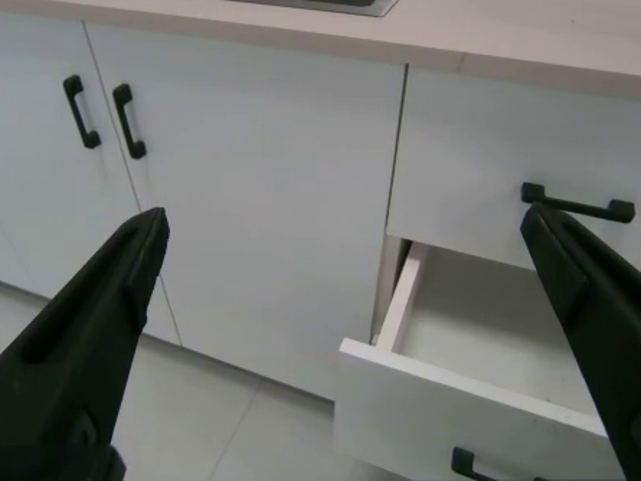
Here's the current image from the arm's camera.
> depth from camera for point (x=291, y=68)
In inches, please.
19.8
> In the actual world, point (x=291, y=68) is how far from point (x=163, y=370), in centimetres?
75.2
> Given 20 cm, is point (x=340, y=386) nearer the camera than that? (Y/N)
N
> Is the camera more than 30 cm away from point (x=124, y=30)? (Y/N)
Y
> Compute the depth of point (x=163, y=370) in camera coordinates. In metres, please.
1.006
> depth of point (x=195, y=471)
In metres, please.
0.875
